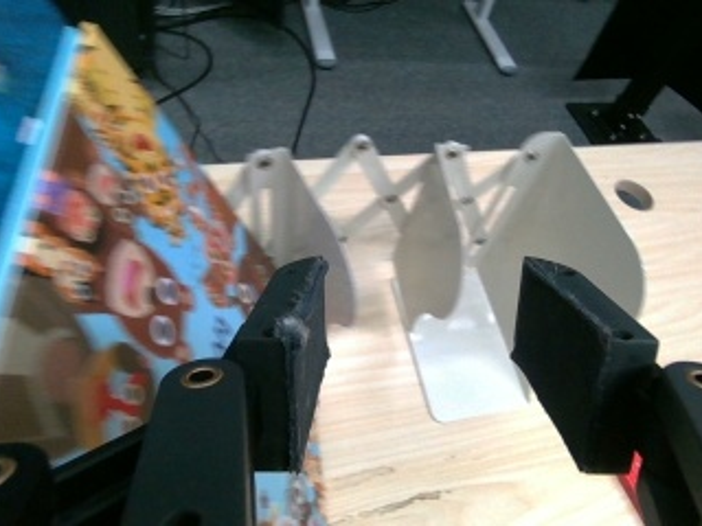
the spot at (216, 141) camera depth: 1.4 metres.
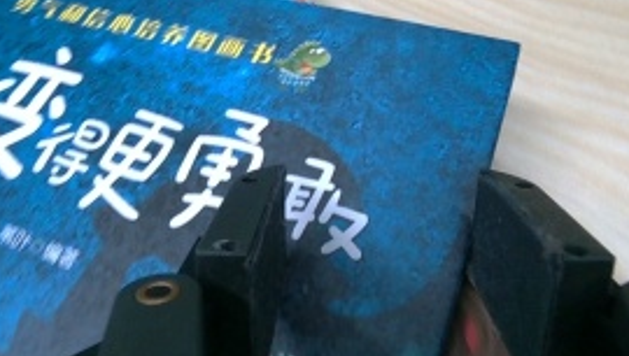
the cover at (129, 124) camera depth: 0.1 metres.
